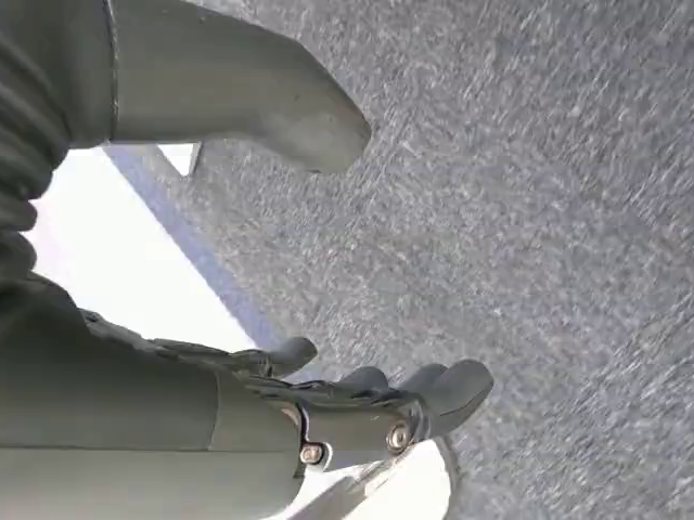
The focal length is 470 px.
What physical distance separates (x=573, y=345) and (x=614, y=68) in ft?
1.440

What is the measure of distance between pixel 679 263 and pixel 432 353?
47.5 cm

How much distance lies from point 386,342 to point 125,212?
1162 millimetres

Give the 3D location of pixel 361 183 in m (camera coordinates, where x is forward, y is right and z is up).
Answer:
(0.997, 0.032, 0.162)

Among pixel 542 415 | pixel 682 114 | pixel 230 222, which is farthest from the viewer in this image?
pixel 230 222

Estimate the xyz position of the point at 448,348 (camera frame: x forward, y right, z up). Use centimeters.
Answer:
(94.3, 20.6, -17.9)

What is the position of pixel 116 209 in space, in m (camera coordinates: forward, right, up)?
(1.742, -0.842, 0.185)

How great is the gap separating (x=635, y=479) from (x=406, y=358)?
1.526 ft

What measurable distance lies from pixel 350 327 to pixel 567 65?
27.22 inches

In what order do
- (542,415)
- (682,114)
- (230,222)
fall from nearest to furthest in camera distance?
(682,114)
(542,415)
(230,222)

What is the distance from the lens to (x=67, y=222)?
6.721 ft

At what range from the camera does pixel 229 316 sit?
55.99 inches

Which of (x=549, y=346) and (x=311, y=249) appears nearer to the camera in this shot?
(x=549, y=346)

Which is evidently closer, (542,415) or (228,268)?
(542,415)

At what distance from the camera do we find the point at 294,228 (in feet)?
3.809

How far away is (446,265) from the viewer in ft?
2.976

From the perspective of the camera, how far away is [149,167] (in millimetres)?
1532

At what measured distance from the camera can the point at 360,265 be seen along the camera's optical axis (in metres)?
1.047

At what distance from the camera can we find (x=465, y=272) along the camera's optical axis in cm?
88.5

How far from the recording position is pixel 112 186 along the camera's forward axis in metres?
1.721

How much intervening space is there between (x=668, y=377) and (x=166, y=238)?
1414mm

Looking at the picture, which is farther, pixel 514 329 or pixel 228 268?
pixel 228 268

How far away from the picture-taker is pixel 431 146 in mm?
876
